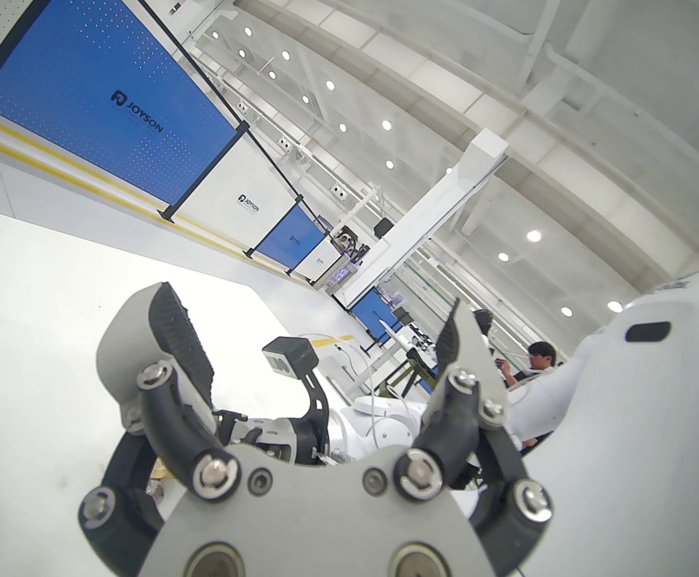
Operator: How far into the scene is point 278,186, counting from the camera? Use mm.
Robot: 3314 millimetres.
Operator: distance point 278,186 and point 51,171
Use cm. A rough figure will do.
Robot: 222 centimetres.
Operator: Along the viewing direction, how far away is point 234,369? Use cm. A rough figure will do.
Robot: 50 centimetres.
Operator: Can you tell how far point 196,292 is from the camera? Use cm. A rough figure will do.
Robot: 59 centimetres.
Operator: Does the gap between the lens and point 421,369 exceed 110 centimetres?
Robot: Yes.
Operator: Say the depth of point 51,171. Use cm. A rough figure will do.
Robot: 138 centimetres.
